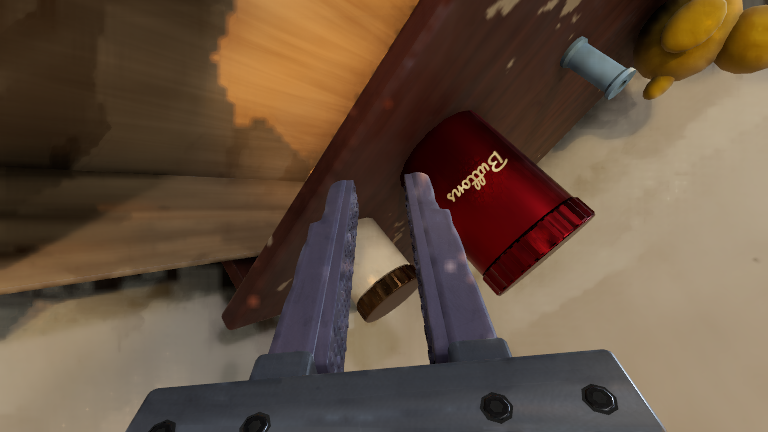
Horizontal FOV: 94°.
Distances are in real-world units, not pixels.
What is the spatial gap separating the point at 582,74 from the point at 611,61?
2.5cm

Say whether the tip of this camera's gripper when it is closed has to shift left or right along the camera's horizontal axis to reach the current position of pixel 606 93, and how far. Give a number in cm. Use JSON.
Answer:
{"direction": "right", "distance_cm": 21.5}

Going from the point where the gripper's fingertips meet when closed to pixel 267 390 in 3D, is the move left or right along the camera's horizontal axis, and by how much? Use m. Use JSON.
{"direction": "left", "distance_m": 0.018}

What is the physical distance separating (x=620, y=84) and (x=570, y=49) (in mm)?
58

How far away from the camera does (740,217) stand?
0.503m

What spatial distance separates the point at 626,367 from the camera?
0.587 metres

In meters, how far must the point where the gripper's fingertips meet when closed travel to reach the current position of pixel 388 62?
0.110

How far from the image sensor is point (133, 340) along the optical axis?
13.88 inches

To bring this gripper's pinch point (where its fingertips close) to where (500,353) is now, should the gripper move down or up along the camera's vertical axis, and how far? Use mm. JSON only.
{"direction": "down", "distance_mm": 39}

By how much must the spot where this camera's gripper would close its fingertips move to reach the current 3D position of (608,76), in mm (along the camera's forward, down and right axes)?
(168, -121, 213)

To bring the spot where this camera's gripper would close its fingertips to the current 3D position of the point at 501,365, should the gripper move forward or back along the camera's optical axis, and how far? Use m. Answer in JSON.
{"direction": "back", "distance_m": 0.108}

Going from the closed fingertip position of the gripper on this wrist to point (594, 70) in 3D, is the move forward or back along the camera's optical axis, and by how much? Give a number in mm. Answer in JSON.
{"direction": "forward", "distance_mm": 175}

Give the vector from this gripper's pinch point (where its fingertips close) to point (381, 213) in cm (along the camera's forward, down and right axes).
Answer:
(20.1, 0.8, -0.1)

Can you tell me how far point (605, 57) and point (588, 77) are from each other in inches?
0.83

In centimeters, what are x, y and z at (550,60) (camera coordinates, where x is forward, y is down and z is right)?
(34.8, -15.2, 16.2)

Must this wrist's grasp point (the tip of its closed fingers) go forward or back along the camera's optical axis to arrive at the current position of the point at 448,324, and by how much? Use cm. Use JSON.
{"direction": "back", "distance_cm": 8.7}

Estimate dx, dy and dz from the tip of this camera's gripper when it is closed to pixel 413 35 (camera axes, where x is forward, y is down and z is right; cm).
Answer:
(5.3, -10.1, 2.0)

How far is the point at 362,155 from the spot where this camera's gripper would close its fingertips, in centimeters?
10.8

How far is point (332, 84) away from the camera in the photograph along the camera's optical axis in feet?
1.486

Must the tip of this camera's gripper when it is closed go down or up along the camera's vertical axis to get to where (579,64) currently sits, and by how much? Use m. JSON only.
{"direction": "up", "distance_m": 0.138}
